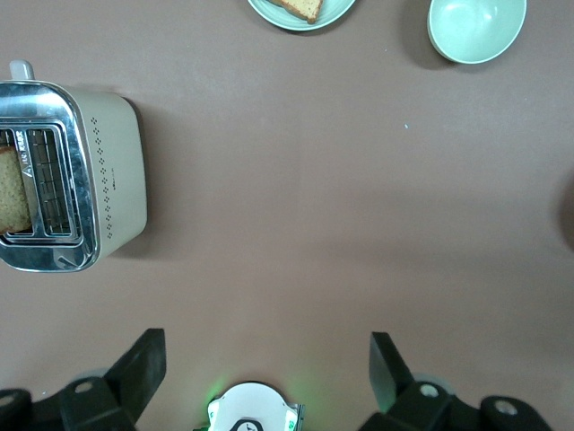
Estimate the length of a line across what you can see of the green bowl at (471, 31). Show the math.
Actual size ≈ 12.8 cm
Edges: (429, 31), (518, 31)
Size in pixels = 518 − 429 = 89 px
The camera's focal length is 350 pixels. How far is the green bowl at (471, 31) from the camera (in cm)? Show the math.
Depth = focal length × actual size ÷ size in pixels = 350 × 12.8 ÷ 89 = 50.3 cm
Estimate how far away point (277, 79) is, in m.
0.569
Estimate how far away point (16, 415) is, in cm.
9.4
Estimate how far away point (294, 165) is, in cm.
60.2
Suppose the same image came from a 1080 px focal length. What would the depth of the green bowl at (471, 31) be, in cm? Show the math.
Depth = focal length × actual size ÷ size in pixels = 1080 × 12.8 ÷ 89 = 155.3 cm
